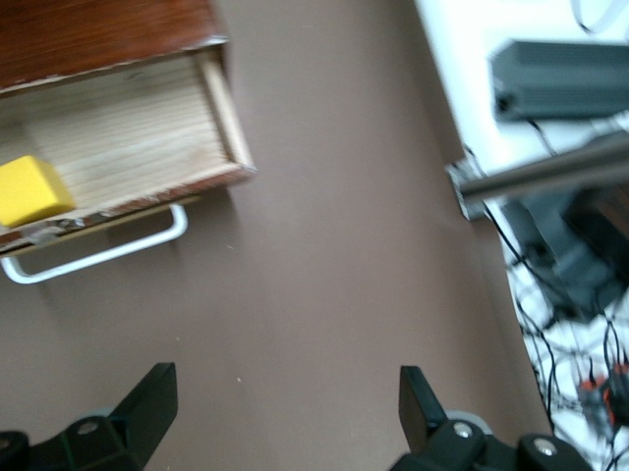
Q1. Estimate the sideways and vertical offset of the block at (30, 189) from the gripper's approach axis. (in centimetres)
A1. It's 24.6 centimetres left and 8.1 centimetres up.

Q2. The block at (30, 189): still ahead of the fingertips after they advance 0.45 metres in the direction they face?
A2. no

